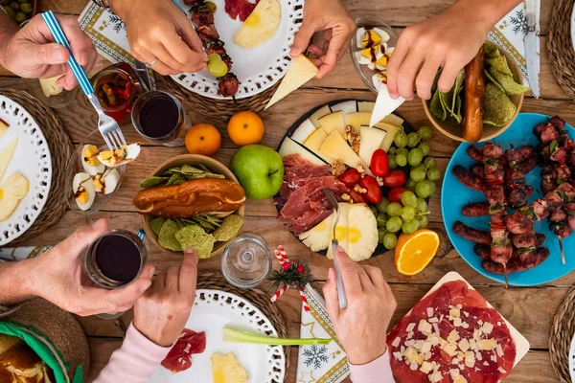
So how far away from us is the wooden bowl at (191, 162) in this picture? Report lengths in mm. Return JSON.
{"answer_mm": 1032}
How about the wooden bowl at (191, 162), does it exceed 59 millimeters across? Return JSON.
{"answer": true}
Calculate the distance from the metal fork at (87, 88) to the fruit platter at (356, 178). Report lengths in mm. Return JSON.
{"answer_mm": 410}
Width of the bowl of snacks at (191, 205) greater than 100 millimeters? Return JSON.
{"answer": true}
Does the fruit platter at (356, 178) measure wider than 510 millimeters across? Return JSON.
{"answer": false}
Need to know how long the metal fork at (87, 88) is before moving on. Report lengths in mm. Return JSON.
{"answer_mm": 215}
